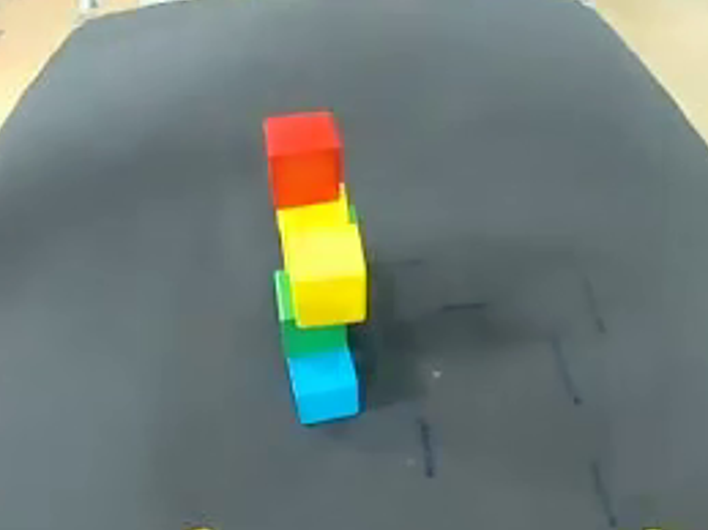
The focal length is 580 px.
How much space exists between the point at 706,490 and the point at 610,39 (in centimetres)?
53.5

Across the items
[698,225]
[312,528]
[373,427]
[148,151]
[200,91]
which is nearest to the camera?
[312,528]

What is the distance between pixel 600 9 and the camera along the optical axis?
241.6 centimetres

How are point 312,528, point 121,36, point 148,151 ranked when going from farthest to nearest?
point 121,36, point 148,151, point 312,528

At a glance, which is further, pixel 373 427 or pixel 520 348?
pixel 520 348

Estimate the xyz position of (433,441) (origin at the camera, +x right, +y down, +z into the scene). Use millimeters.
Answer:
(38, 86, 273)

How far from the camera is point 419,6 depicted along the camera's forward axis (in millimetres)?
639

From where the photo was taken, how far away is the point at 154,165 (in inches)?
17.20

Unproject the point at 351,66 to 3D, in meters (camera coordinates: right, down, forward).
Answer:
(-0.007, -0.190, 0.533)

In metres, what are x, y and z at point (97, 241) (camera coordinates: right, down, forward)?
(-0.182, -0.021, 0.382)

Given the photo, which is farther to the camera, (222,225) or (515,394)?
(222,225)

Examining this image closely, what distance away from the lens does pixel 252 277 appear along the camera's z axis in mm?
352

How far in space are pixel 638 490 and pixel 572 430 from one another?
4.7 centimetres

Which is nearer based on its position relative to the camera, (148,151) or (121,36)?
(148,151)

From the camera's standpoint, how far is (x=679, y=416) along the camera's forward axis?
0.272 m

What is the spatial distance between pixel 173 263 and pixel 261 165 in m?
0.108

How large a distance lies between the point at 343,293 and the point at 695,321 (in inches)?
9.13

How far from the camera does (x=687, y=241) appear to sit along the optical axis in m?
0.366

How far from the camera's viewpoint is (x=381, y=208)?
391 mm

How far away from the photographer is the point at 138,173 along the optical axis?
0.431 m

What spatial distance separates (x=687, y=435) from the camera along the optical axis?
0.864 feet

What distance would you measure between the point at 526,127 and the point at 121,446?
38.4cm

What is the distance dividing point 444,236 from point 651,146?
0.227m
